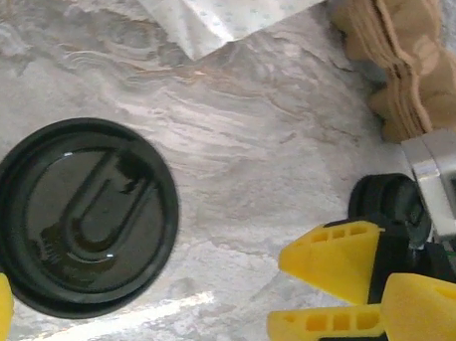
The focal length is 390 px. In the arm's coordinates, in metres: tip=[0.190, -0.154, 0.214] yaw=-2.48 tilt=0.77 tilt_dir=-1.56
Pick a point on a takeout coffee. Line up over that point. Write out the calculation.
Takeout coffee: pixel (80, 216)
Spot straight below the gripper: (97, 257)
Gap right in the picture: about -0.008 m
Gap up in the picture: about 0.018 m
Picture right, in the arm's axes = (cos(yaw), sin(yaw)) = (cos(-2.48), sin(-2.48)) = (-0.789, -0.614)
Picture up, in the arm's axes = (-sin(yaw), cos(yaw)) = (0.614, -0.789)
Move = gap right * picture right + gap up * picture up = -0.008 * (-0.789, -0.614) + 0.018 * (0.614, -0.789) = (0.017, -0.009) m
Target = tip + move = (0.190, -0.154) + (0.017, -0.009) = (0.207, -0.163) m
Length of the move = sqrt(0.017^2 + (-0.009)^2) = 0.019 m
Already lined up (within 0.02 m)? 0.019 < 0.02, so yes
